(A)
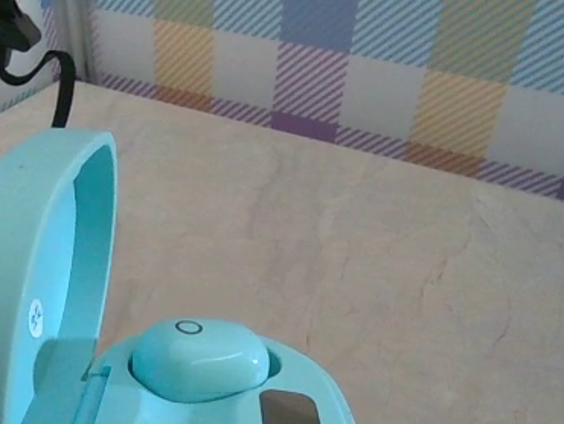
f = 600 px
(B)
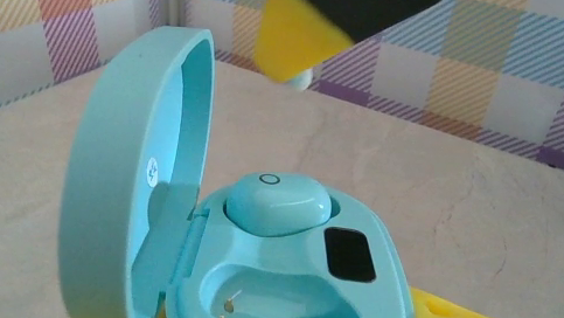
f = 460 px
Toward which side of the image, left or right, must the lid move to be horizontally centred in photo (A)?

right

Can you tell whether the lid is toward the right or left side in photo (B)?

left

